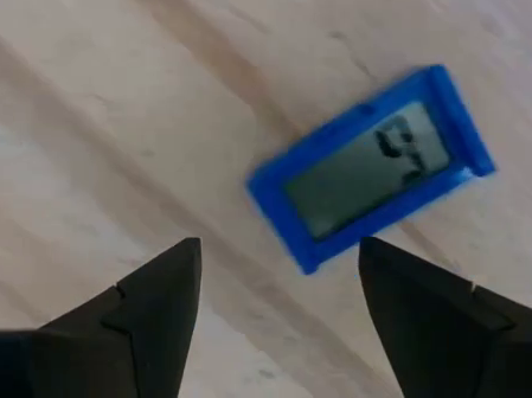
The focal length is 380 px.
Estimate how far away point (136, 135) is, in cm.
12.0
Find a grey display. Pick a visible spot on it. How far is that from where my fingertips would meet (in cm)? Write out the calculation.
Where the fingertips would meet: pixel (278, 252), depth ≈ 10.9 cm
Grey display: pixel (397, 154), depth ≈ 11.1 cm
Ahead = object depth − fingertip depth = 11.1 − 10.9 = 0.2 cm
Right of the fingertips ≈ 3.5 cm
Down from the fingertips ≈ -2.8 cm
Straight-line distance = √(ahead² + right² + down²) = √(0.2² + 3.5² + (-2.8)²) = 4.5 cm
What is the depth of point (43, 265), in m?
0.134
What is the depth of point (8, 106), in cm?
11.9
